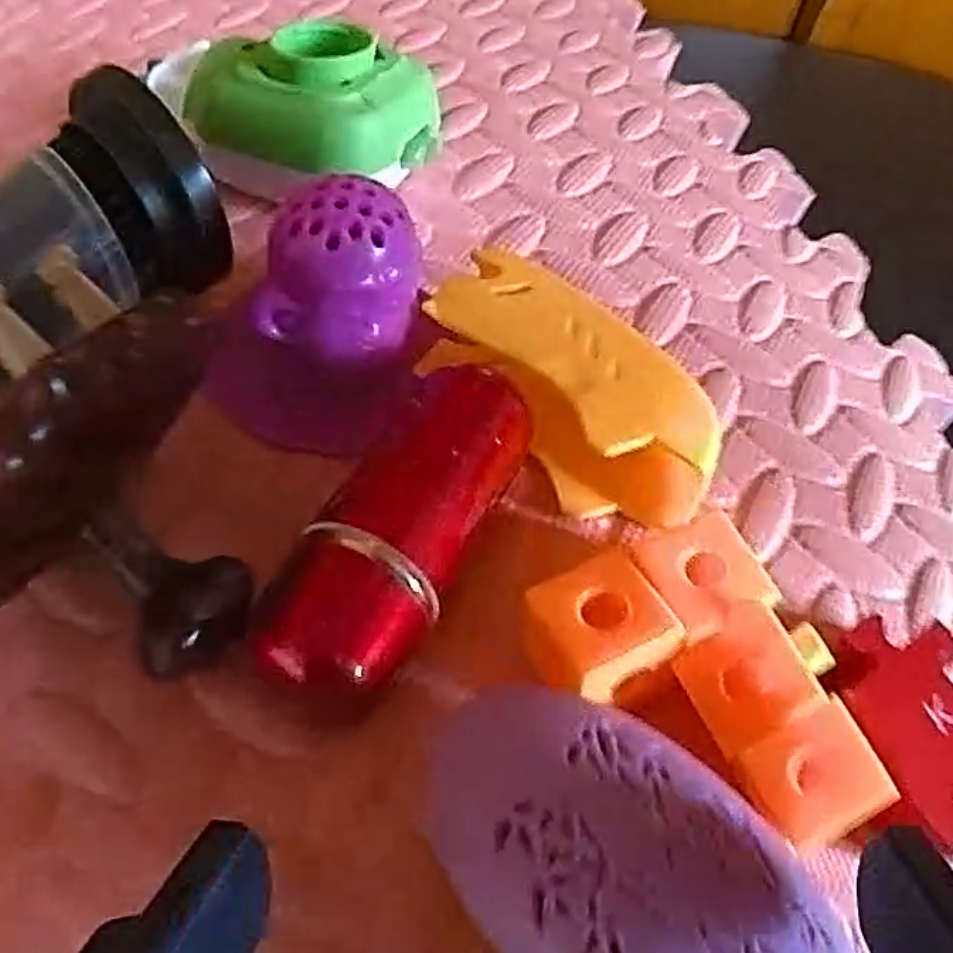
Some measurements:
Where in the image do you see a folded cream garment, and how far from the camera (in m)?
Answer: no folded cream garment visible
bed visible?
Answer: no
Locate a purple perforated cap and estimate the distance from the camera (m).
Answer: x=336, y=312, 0.15 metres
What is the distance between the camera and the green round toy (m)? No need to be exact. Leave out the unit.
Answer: 0.17
